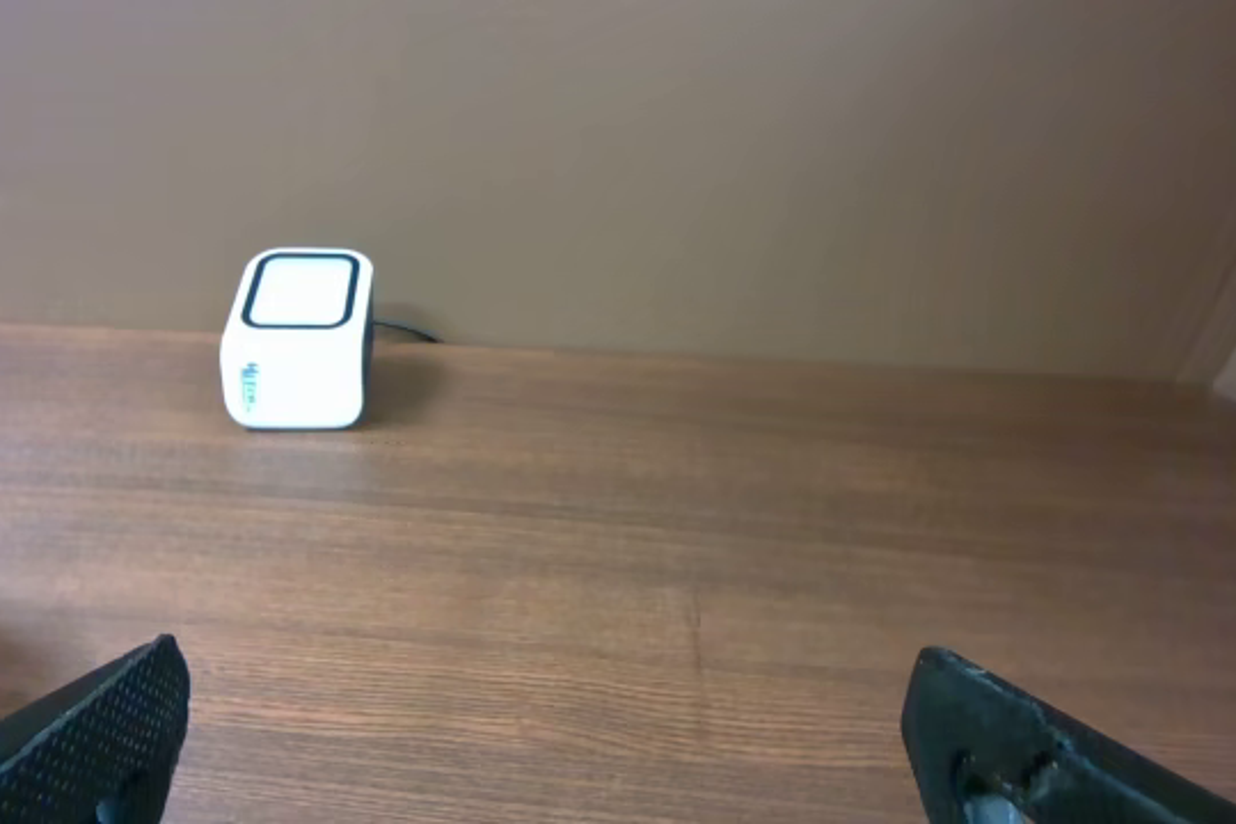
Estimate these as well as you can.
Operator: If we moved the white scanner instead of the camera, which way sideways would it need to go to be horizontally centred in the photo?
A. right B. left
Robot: A
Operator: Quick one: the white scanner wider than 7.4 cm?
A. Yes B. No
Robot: A
